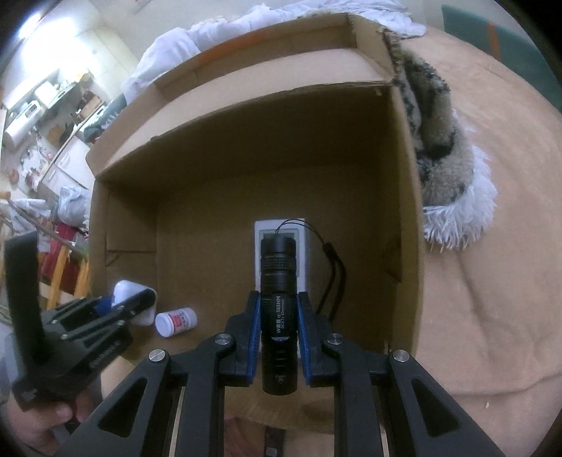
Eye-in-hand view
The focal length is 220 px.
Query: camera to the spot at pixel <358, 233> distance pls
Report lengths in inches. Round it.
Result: 7 inches
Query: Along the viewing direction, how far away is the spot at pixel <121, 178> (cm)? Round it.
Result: 18 centimeters
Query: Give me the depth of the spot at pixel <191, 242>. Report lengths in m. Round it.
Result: 0.24 meters
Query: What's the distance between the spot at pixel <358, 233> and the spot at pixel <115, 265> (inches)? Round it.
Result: 10 inches
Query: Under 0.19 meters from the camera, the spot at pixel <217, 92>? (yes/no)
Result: yes
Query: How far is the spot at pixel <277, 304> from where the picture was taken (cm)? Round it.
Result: 11 centimeters
